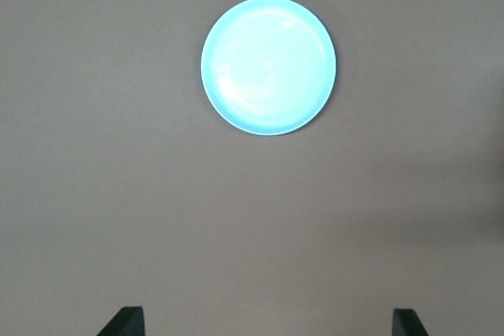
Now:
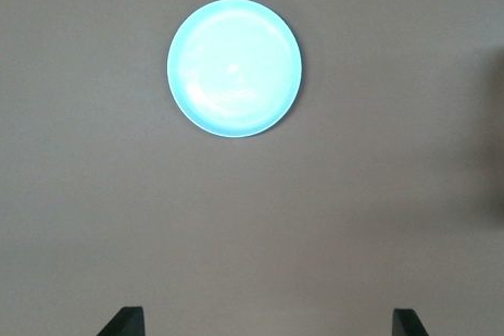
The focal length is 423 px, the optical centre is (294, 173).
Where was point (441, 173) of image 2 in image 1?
[465, 184]
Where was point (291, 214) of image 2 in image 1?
[313, 215]
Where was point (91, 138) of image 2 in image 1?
[119, 126]
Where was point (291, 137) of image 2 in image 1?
[319, 138]
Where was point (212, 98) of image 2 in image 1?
[243, 94]
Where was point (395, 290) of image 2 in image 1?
[411, 297]
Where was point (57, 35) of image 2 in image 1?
[92, 21]
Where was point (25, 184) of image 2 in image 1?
[49, 167]
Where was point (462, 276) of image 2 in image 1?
[478, 287]
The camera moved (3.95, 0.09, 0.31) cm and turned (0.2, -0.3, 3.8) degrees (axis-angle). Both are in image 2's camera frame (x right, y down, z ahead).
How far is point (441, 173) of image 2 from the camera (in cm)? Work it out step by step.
Same point in image 1: (465, 184)
Lens distortion: small
Without the rotation = (465, 184) rotated by (-0.2, 0.3, -3.8) degrees = (468, 174)
Shift in x = 468 - 441 = 27 px
Pixels from centre = 468 - 294 = 174 px
Depth = (focal length * move right - pixels from centre * move ahead) / shift = (423 * 3.95 - 174 * 0.31) / 27 = (1670.85 - 53.94) / 27 = 1616.91 / 27 = 59.9 cm
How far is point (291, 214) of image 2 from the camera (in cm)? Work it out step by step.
Same point in image 1: (313, 215)
Lens distortion: small
Without the rotation = (313, 215) rotated by (-0.2, 0.3, -3.8) degrees = (318, 215)
Shift in x = 318 - 291 = 27 px
Pixels from centre = 318 - 294 = 24 px
Depth = (focal length * move right - pixels from centre * move ahead) / shift = (423 * 3.95 - 24 * 0.31) / 27 = (1670.85 - 7.44) / 27 = 1663.41 / 27 = 61.6 cm
